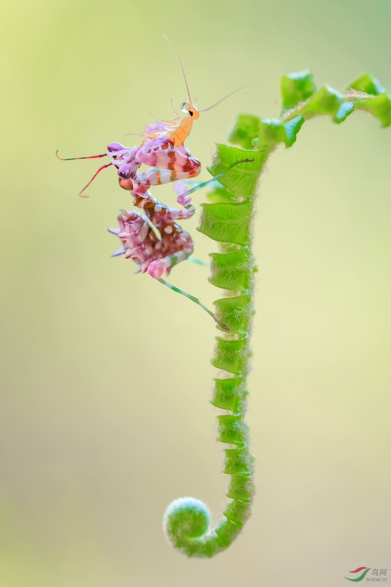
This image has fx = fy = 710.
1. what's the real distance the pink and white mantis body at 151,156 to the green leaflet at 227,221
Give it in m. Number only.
0.016
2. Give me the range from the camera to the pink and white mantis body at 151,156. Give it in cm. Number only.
10.9
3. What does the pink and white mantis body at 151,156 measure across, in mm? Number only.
10
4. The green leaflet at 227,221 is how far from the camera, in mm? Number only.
107
